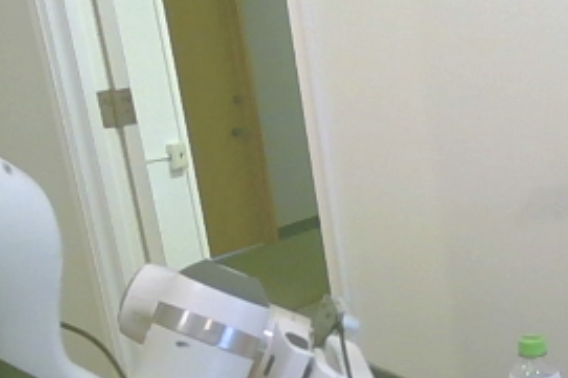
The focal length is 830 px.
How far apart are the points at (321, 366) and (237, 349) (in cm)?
9.2
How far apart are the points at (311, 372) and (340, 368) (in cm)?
5.6
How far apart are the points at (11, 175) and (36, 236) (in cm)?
4.2
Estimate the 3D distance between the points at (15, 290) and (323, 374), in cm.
29.4
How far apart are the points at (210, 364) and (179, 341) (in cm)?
3.3
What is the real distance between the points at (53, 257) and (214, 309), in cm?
16.1
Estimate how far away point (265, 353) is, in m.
0.797
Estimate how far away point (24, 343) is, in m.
0.571
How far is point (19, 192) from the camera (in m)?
0.543
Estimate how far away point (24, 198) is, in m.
0.544
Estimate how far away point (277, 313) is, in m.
0.819
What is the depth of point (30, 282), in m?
0.555
